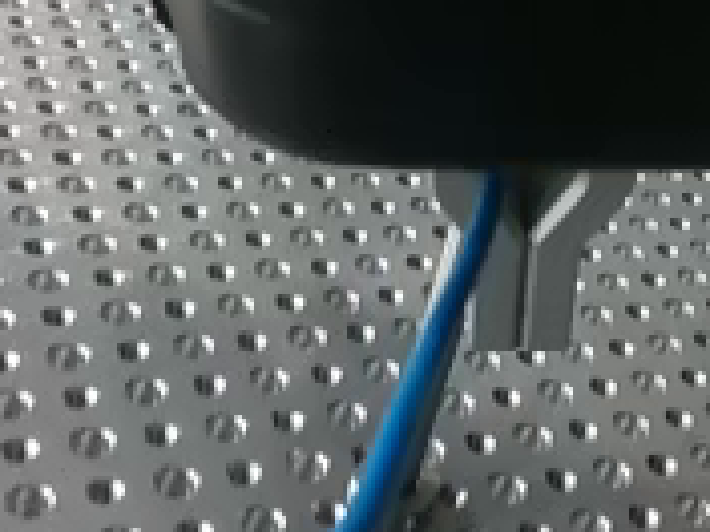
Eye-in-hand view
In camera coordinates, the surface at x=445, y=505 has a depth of 262 mm.
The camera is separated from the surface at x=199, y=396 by 275 mm.
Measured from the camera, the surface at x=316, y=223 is 344 mm away.
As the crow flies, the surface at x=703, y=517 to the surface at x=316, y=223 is 132 mm.
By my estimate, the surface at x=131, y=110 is 376 mm from the camera.
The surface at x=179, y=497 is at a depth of 256 mm.
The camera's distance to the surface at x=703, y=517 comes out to 278 mm.
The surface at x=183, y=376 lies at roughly 280 mm from the camera.
